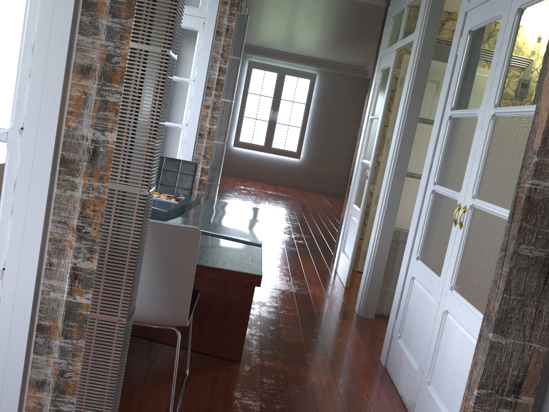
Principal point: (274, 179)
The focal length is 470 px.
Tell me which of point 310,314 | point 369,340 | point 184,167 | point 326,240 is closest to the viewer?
point 369,340

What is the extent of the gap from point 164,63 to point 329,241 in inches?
199

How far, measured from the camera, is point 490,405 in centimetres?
140

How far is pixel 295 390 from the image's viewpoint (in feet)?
8.22

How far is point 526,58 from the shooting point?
2.02 meters

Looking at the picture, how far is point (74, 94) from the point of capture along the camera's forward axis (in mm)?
1348

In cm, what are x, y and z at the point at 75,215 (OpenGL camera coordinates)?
(-58, -11, -139)

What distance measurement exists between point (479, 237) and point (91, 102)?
1710 mm

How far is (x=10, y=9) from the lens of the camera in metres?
1.35

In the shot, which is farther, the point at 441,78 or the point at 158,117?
the point at 441,78

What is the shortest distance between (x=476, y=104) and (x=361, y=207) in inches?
79.7

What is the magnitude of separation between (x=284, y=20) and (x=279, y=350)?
5.83 meters

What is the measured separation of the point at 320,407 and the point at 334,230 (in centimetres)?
464

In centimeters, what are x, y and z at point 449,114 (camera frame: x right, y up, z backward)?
(99, 37, -270)

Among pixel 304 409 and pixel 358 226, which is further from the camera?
pixel 358 226

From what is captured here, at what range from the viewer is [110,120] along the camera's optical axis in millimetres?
1360

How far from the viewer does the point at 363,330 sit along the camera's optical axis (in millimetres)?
3475

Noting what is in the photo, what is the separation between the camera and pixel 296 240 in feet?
19.3

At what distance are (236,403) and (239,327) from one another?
1.45ft

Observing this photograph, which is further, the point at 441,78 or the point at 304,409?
the point at 441,78

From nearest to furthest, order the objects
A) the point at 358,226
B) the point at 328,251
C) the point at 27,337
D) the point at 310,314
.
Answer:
the point at 27,337
the point at 310,314
the point at 358,226
the point at 328,251

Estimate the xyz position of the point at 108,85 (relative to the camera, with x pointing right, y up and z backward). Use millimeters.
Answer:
(-473, 268, -1349)

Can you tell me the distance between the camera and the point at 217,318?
105 inches
